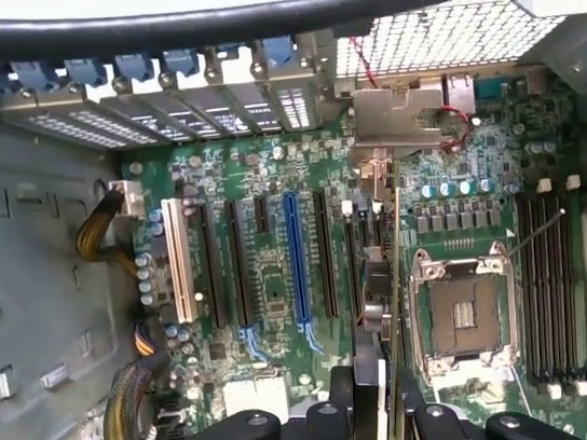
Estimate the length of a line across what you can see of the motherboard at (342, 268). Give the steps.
Physical size ≈ 31.7 cm
Edge pixels: (139, 279), (580, 256)
Apparent size = √((580 - 139)² + (279 - 256)²) = 442 px
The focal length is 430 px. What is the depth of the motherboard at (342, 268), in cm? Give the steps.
Distance = focal length · physical size / apparent size = 430 · 31.7 / 442 = 30.8 cm
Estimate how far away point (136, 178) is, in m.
0.298
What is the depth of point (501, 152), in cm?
29.8
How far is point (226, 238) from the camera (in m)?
0.302
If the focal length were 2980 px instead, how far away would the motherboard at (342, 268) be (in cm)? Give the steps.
Distance = focal length · physical size / apparent size = 2980 · 31.7 / 442 = 213.7 cm
